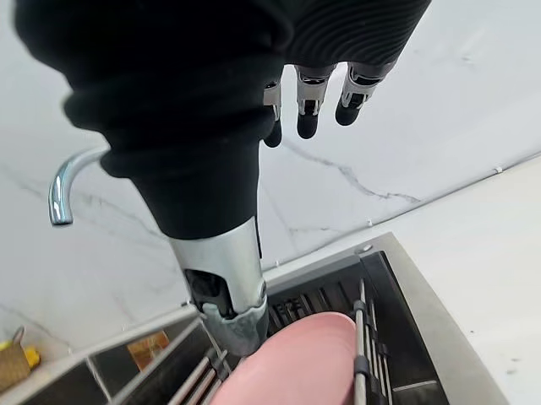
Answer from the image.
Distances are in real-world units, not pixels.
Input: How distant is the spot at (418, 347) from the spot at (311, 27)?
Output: ~185mm
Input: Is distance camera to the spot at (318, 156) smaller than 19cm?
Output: No
